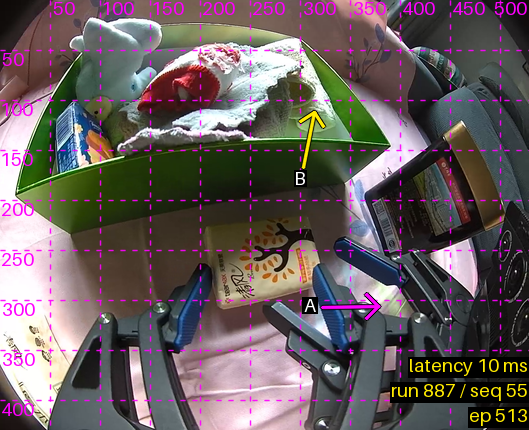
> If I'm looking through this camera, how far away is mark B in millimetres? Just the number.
153
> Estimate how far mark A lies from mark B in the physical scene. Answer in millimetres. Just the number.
190
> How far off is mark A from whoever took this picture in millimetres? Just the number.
164
